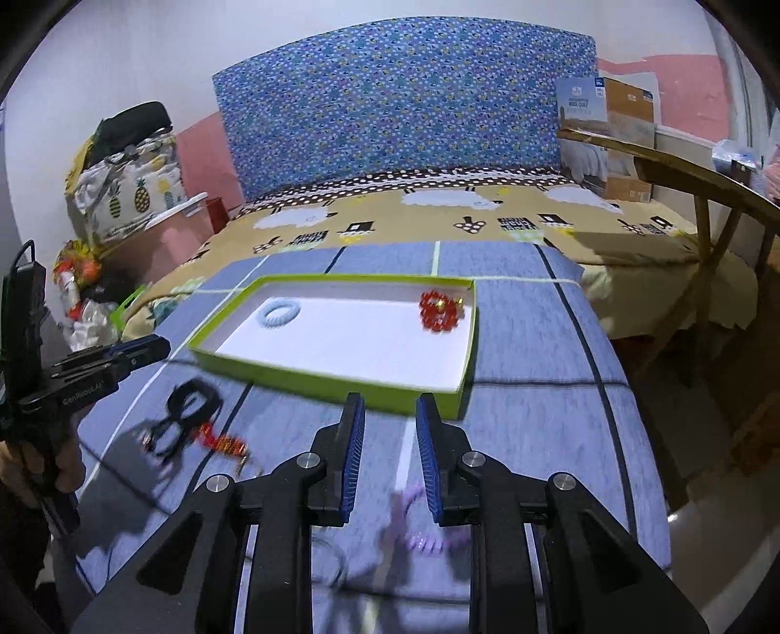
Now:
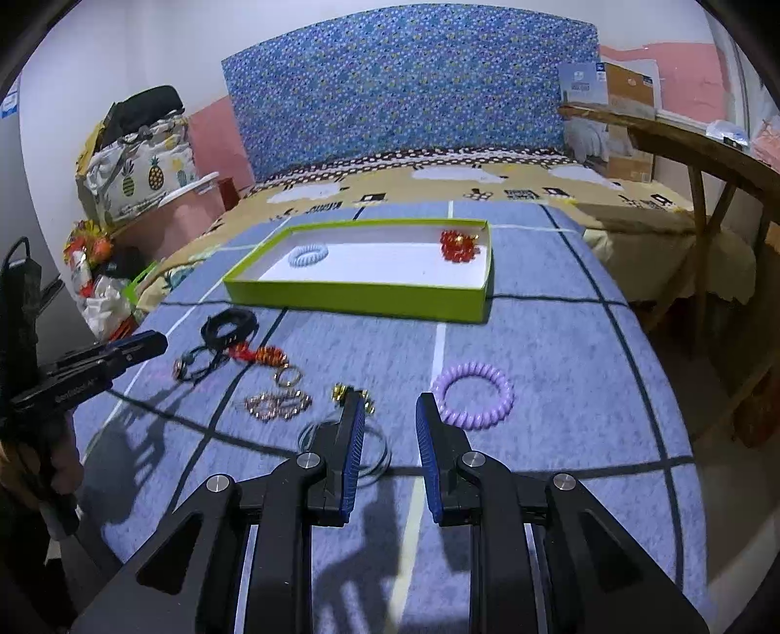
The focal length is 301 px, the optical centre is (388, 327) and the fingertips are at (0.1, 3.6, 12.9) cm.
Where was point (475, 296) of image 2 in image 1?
[450, 398]
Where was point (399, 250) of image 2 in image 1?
[375, 312]
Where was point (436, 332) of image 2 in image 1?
[404, 431]
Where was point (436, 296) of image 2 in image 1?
[406, 394]
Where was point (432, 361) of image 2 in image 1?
[397, 468]
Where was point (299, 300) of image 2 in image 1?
[264, 376]
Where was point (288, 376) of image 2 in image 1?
[250, 471]
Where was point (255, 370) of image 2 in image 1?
[216, 460]
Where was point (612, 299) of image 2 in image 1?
[610, 378]
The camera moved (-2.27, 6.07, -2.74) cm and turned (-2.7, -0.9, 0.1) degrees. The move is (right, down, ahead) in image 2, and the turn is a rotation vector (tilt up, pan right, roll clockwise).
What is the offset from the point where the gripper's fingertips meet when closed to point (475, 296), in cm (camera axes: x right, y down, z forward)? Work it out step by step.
Match in image 1: (450, 398)
Lens distortion: small
Corrected for the turn = (450, 398) rotated by (2.7, 0.9, -0.1) degrees = (454, 383)
Parallax in y = 383 − 296 = 87 px
Pixels from centre = 383 − 327 = 56 px
Depth = (focal length × move down − pixels from centre × move ahead) / parallax = (301 × 6.07 − 56 × (-2.74)) / 87 = (1827.07 − (-153.44)) / 87 = 1980.51 / 87 = 22.8 cm
Right of the camera ≈ 6.8 cm
Down from the camera ≈ -2.4 cm
From the fingertips = (right, down, depth) − fingertips = (6.8, -2.4, 22.8) − (0.1, 3.6, 12.9) = (6.7, -6.0, 9.9) cm
Would closing now pinch that exact spot? no
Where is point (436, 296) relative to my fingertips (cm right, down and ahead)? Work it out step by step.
Match in image 1: (406, 394)
Lens distortion: small
Corrected for the turn = (406, 394) rotated by (2.7, 0.9, -0.1) degrees = (411, 379)
Parallax in y = 379 − 296 = 83 px
Pixels from centre = 379 − 327 = 52 px
Depth = (focal length × move down − pixels from centre × move ahead) / parallax = (301 × 6.07 − 52 × (-2.74)) / 83 = (1827.07 − (-142.48)) / 83 = 1969.55 / 83 = 23.7 cm
Right of the camera = (x − centre x) × depth / focal length = (436 − 388) × 23.7 / 301 = 3.8 cm
Down from the camera = (y − centre y) × depth / focal length = (296 − 327) × 23.7 / 301 = -2.4 cm
From the fingertips = (right, down, depth) − fingertips = (3.8, -2.4, 23.7) − (0.1, 3.6, 12.9) = (3.7, -6.0, 10.8) cm
Would closing now pinch that exact spot? no
